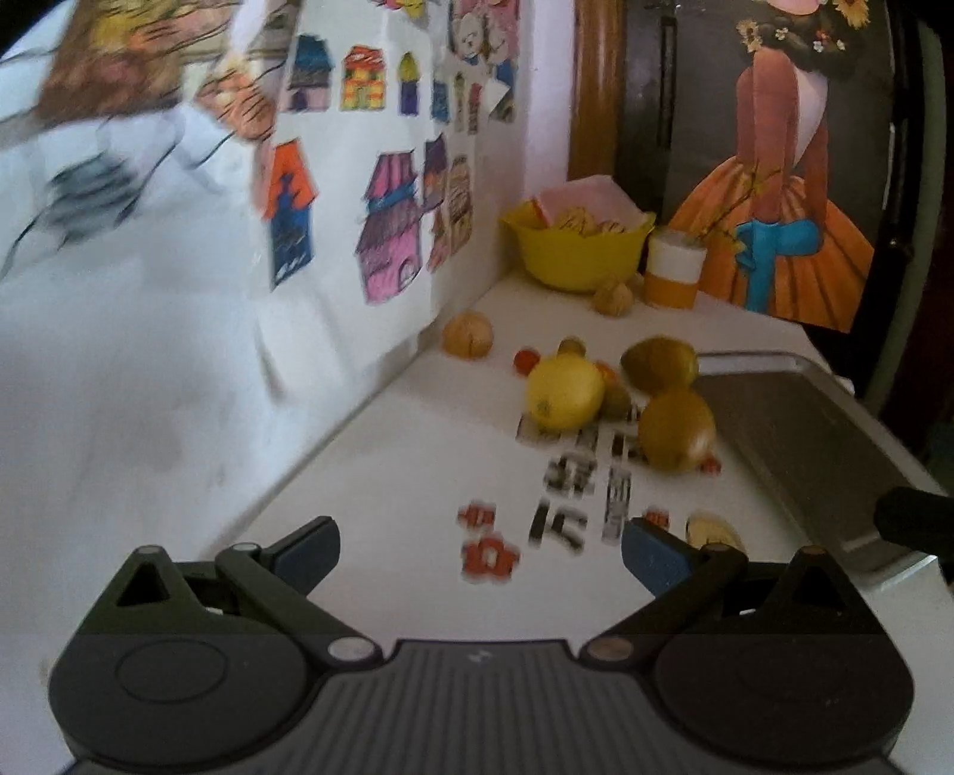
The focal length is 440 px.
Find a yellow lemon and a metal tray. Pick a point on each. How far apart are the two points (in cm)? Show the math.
Yellow lemon: at (564, 386), depth ~ 29.6 cm
Metal tray: at (812, 445), depth ~ 30.6 cm
Difference in the image plane ~ 23.8 cm
Depth difference = 30.6 - 29.6 = 1.0 cm
Distance = sqrt(difference in the image plane**2 + depth difference**2) = sqrt(23.8**2 + 1.0**2) = 23.8 cm
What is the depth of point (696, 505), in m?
0.259
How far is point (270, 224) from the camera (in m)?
0.198
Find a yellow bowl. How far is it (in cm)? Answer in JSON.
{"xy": [564, 259], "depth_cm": 52.7}
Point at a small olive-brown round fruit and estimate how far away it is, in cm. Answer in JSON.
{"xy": [677, 423], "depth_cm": 26.6}
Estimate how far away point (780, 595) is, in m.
0.065
